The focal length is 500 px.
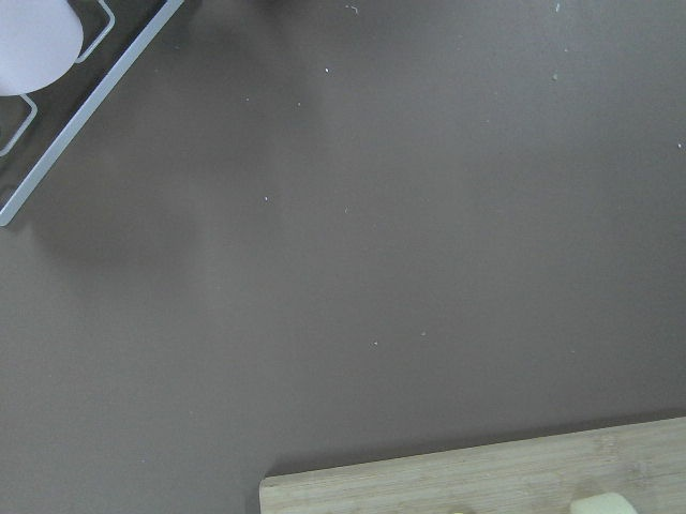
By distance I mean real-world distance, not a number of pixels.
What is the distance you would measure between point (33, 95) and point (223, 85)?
13.8 cm

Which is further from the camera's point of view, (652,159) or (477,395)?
(652,159)

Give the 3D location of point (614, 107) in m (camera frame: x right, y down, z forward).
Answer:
(0.218, -0.122, 0.399)

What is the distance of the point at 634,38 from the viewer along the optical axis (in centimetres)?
40.7

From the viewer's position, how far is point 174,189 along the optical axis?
1.213ft

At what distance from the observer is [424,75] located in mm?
392

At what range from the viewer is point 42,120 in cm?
36.4

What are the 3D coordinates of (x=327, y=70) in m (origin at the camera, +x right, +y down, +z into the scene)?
(-0.012, -0.148, 0.387)

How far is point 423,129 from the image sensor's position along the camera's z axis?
387 mm

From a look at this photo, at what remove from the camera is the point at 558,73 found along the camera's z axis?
0.399 m

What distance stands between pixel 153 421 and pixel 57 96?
0.811ft

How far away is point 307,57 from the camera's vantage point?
0.387m

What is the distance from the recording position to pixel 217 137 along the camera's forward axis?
37.6 cm

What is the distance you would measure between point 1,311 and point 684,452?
1.636 feet

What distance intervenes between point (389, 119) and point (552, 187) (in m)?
0.138

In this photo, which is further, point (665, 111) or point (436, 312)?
point (665, 111)

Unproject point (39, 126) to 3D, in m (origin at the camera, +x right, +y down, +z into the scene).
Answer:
(-0.223, -0.098, 0.364)

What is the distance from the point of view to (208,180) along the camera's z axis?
0.372 metres

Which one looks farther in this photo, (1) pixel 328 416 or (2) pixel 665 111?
(2) pixel 665 111

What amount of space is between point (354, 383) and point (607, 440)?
0.603ft

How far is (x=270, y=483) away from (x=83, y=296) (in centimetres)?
18.7
